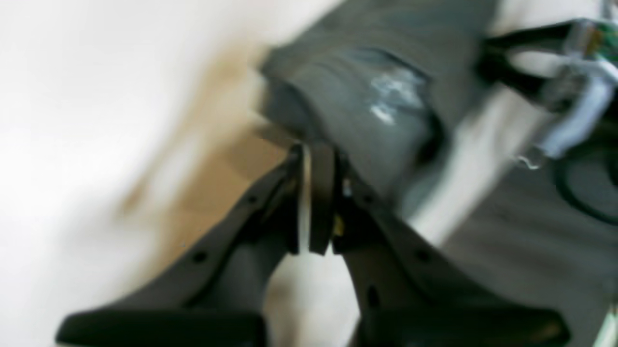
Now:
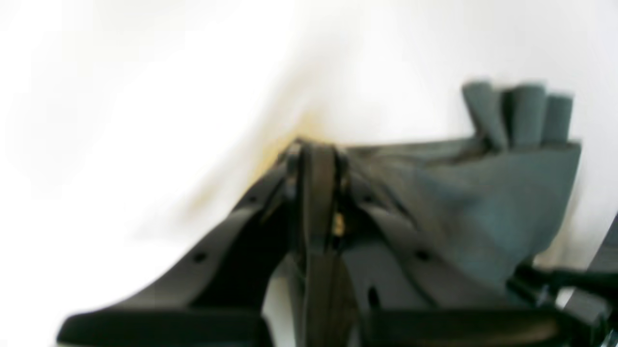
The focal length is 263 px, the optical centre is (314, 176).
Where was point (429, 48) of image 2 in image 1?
out of view
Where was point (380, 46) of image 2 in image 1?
out of view
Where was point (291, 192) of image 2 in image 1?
on the gripper
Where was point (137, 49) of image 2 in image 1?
out of view
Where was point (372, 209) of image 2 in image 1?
on the gripper
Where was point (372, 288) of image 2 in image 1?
on the gripper
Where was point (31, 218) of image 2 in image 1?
out of view
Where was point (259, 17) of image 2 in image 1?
out of view
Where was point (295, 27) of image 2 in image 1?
out of view
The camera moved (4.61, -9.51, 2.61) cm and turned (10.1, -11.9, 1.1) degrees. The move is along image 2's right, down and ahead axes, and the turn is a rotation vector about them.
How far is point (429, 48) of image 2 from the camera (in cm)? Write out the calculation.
In image 1: out of view, so can't triangulate
Depth ≈ 18.7 cm
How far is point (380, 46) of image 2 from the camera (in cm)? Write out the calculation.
In image 1: out of view, so can't triangulate
Depth ≈ 17.3 cm
